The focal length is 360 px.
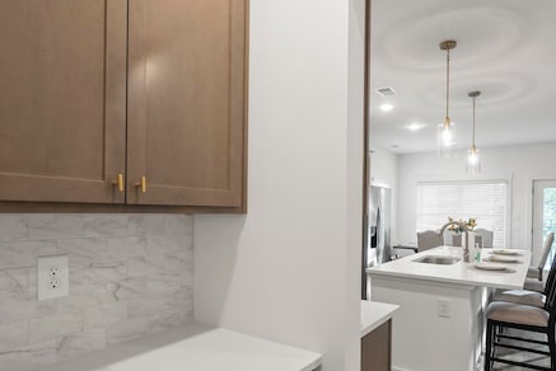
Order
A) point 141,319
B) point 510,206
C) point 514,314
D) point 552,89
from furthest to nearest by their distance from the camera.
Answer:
1. point 510,206
2. point 552,89
3. point 514,314
4. point 141,319

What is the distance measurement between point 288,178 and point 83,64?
0.64 m

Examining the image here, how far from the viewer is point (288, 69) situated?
1.27 m

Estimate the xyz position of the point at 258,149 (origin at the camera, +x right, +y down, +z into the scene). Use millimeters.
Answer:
(-63, -126, 1331)

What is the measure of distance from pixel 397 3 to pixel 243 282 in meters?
2.03

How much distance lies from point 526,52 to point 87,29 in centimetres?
324

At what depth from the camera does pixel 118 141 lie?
3.13 feet

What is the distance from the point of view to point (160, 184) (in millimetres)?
1039

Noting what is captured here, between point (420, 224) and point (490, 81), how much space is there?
4.69 m

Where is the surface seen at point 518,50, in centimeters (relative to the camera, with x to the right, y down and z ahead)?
(193, -107, 287)

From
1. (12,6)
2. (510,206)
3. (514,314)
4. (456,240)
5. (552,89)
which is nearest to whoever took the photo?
(12,6)

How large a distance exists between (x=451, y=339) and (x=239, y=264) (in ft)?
6.22

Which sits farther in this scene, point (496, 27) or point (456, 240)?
point (456, 240)

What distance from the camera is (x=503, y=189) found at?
6.79 meters

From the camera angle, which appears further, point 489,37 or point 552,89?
point 552,89

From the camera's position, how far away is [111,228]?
1.28 m

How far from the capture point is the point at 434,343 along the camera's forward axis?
2491 millimetres

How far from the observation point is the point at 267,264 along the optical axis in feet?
4.19

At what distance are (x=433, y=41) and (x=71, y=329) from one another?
2935 mm

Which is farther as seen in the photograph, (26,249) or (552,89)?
(552,89)

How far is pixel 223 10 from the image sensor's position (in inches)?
50.3

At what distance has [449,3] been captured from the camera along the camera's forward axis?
7.61 ft

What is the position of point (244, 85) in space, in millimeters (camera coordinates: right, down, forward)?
(-113, -353, 1356)
